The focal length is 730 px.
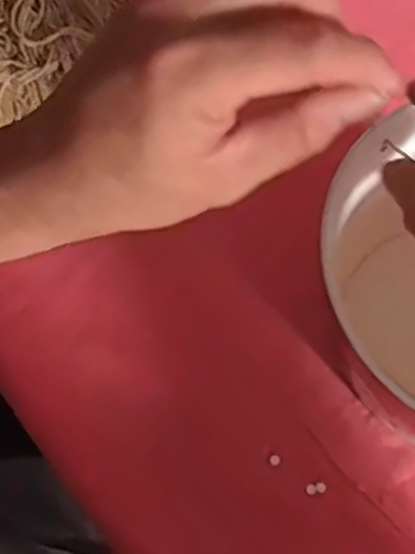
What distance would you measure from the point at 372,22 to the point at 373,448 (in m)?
0.29

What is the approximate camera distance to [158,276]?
45.2cm

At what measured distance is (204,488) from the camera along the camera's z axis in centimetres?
41.8

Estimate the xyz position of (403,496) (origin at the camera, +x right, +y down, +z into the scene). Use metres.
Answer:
(0.105, 0.115, 0.401)

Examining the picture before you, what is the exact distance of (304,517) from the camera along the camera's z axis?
404mm

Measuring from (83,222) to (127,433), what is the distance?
0.19 meters

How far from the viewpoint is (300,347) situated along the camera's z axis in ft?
1.40

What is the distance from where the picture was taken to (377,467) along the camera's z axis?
406mm

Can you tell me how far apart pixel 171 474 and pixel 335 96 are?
0.25m

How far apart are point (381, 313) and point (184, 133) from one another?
9.24 inches

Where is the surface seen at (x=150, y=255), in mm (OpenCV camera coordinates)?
(-34, -15, 454)

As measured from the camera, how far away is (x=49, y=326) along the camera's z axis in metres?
0.45

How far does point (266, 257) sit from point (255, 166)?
186mm

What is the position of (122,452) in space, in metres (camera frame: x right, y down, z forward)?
(-0.046, 0.095, 0.431)

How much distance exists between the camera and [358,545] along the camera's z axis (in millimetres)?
397

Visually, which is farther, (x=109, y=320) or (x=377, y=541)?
(x=109, y=320)

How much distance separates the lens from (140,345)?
1.459 ft

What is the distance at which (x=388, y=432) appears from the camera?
1.349 ft

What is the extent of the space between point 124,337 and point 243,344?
0.07m
